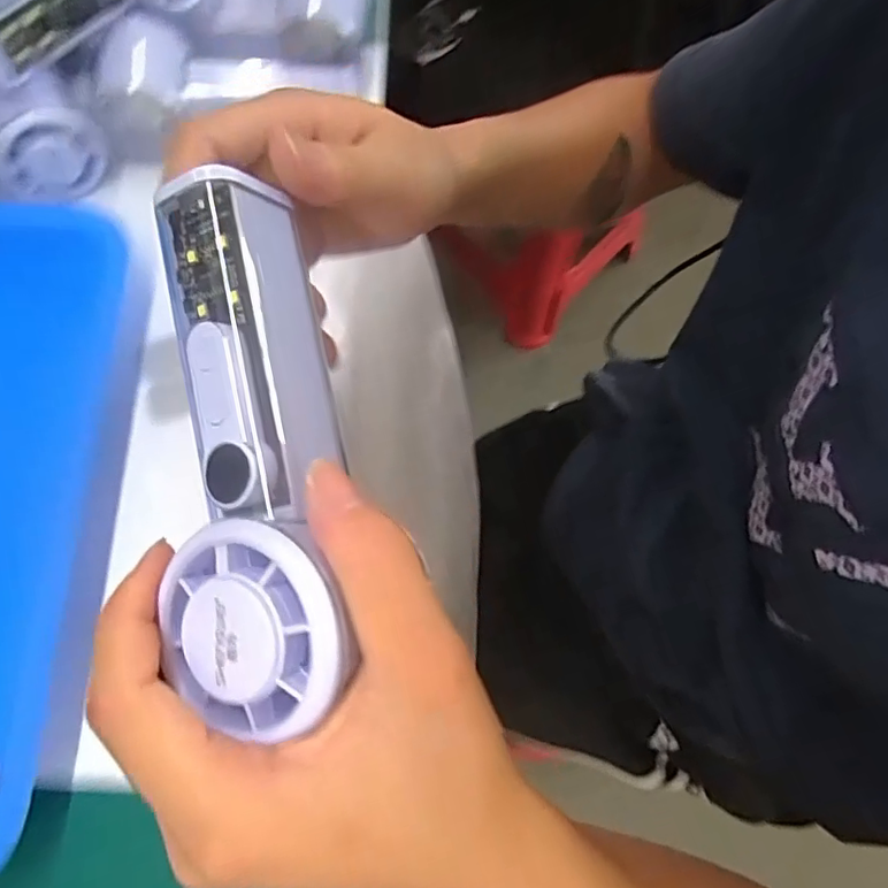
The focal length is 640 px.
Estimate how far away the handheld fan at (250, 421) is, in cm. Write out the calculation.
Opposite edges: (225, 165), (267, 742)
Physical size ~ 15.5 cm
Size in the image = sqrt((267 - 225)**2 + (742 - 165)**2) = 579 px
Depth = focal length * physical size / size in the image = 640 * 15.5 / 579 = 17.1 cm
